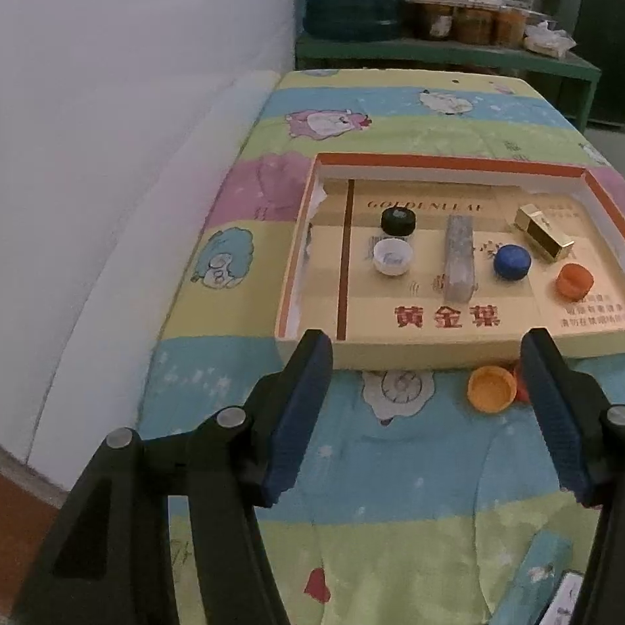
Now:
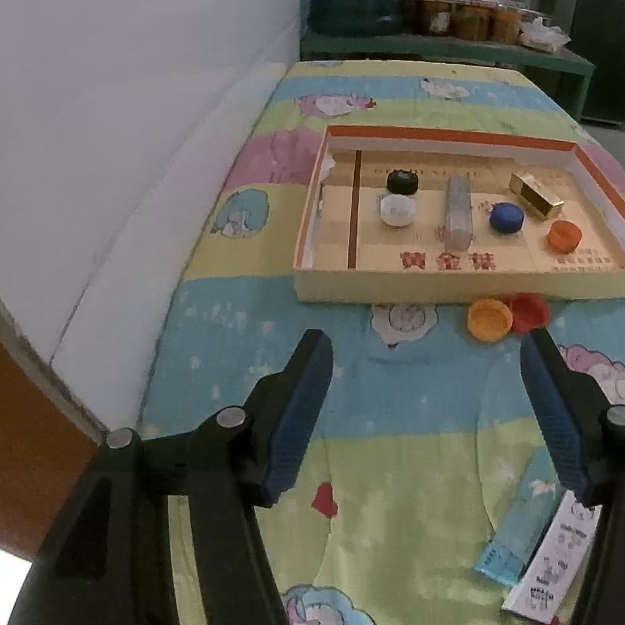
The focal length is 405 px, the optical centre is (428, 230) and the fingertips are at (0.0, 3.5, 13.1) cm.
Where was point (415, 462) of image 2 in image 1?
[409, 548]
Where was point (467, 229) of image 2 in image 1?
[468, 279]
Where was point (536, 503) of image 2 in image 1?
[534, 589]
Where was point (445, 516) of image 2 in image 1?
[441, 601]
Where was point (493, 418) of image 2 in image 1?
[492, 499]
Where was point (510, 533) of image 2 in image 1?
[507, 616]
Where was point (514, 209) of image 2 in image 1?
[521, 253]
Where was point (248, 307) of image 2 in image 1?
[230, 371]
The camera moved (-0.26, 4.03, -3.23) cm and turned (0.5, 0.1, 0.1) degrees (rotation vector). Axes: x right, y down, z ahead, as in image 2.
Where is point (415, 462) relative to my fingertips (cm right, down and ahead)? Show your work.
In image 1: (409, 548)
Lens distortion: too large to triangulate
Depth ≈ 19.1 cm
Right of the camera ≈ -0.7 cm
Down from the camera ≈ 12.4 cm
From the fingertips = (right, down, depth) - fingertips = (-0.7, 12.4, 19.1) - (0.0, 3.5, 13.1) = (-0.7, 8.9, 6.0) cm
If I closed now, would that point be between the fingertips? no
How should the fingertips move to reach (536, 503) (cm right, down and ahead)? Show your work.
In image 1: (534, 589)
Lens distortion: too large to triangulate
Depth ≈ 16.8 cm
Right of the camera ≈ 5.5 cm
Down from the camera ≈ 14.0 cm
From the fingertips = (right, down, depth) - fingertips = (5.5, 14.0, 16.8) - (0.0, 3.5, 13.1) = (5.5, 10.5, 3.7) cm
If I closed now, would that point be between the fingertips? no
